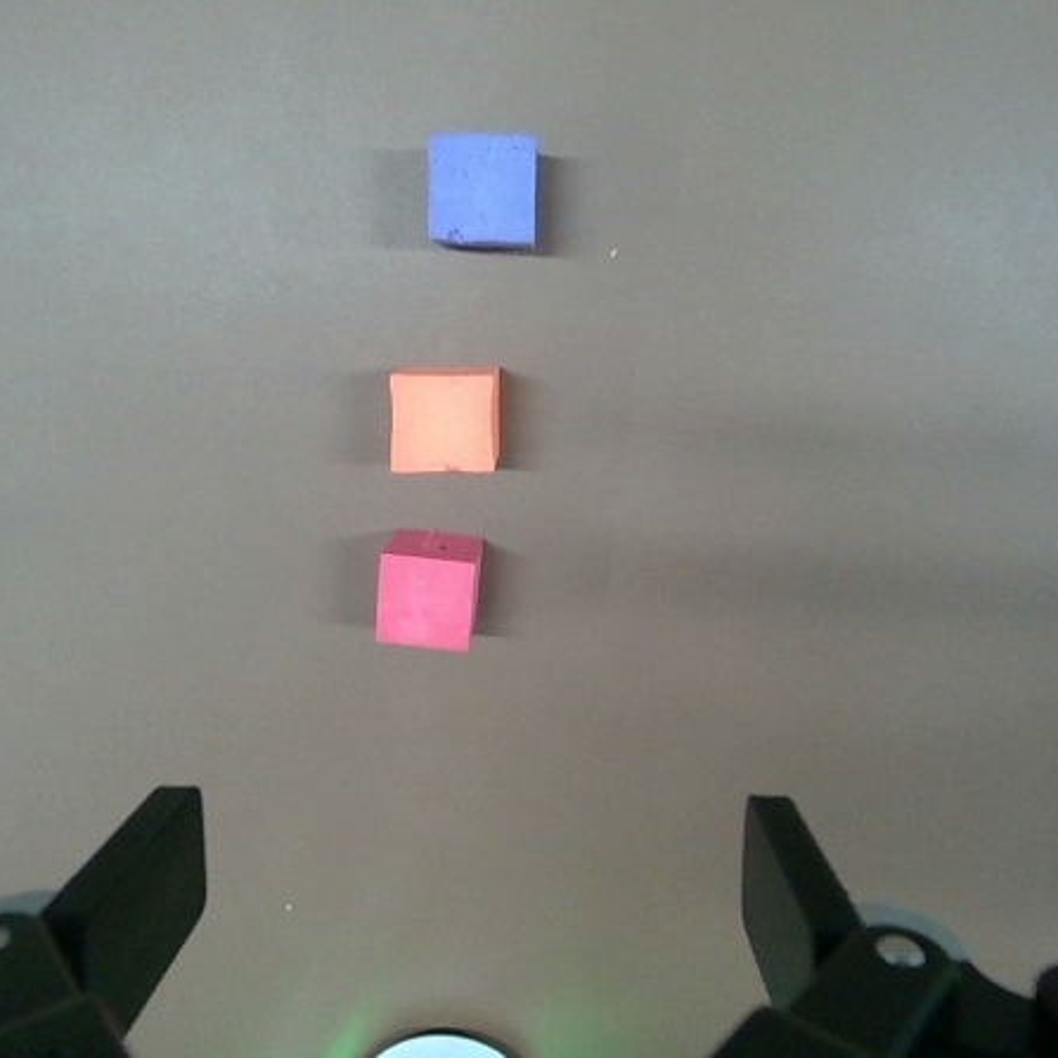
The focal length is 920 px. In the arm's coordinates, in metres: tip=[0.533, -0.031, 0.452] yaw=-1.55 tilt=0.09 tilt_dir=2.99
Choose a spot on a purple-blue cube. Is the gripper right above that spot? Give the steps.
Purple-blue cube: pixel (486, 190)
Going straight down, the gripper lands at: (527, 474)
Offset right in the image ≈ -0.017 m
Offset up in the image ≈ 0.173 m
Image right, in the arm's axes = (cos(yaw), sin(yaw)) = (cos(-1.55), sin(-1.55)) = (0.021, -1.000)
Image up, in the arm's axes = (-sin(yaw), cos(yaw)) = (1.000, 0.021)
Move = offset right · image right + offset up · image up = -0.017 · (0.021, -1.000) + 0.173 · (1.000, 0.021) = (0.173, 0.021) m
Goal = tip + move = (0.533, -0.031) + (0.173, 0.021) = (0.706, -0.010) m
Distance to move = √(0.173² + 0.021²) = 0.174 m
Lined up (within 0.02 m)? 0.174 ≥ 0.02, so no
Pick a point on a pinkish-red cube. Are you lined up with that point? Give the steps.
Pinkish-red cube: pixel (431, 590)
Going straight down, the gripper lands at: (527, 474)
Offset right in the image ≈ -0.060 m
Offset up in the image ≈ -0.065 m
Image right, in the arm's axes = (cos(yaw), sin(yaw)) = (cos(-1.55), sin(-1.55)) = (0.021, -1.000)
Image up, in the arm's axes = (-sin(yaw), cos(yaw)) = (1.000, 0.021)
Move = offset right · image right + offset up · image up = -0.060 · (0.021, -1.000) + (-0.065) · (1.000, 0.021) = (-0.066, 0.059) m
Goal = tip + move = (0.533, -0.031) + (-0.066, 0.059) = (0.467, 0.028) m
Distance to move = √((-0.066)² + 0.059²) = 0.089 m
Lined up (within 0.02 m)? 0.089 ≥ 0.02, so no
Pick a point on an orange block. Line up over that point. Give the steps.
Orange block: pixel (446, 417)
Going straight down, the gripper lands at: (527, 474)
Offset right in the image ≈ -0.047 m
Offset up in the image ≈ 0.044 m
Image right, in the arm's axes = (cos(yaw), sin(yaw)) = (cos(-1.55), sin(-1.55)) = (0.021, -1.000)
Image up, in the arm's axes = (-sin(yaw), cos(yaw)) = (1.000, 0.021)
Move = offset right · image right + offset up · image up = -0.047 · (0.021, -1.000) + 0.044 · (1.000, 0.021) = (0.043, 0.048) m
Goal = tip + move = (0.533, -0.031) + (0.043, 0.048) = (0.576, 0.017) m
Distance to move = √(0.043² + 0.048²) = 0.064 m
Lined up already (within 0.02 m)? 0.064 ≥ 0.02, so no
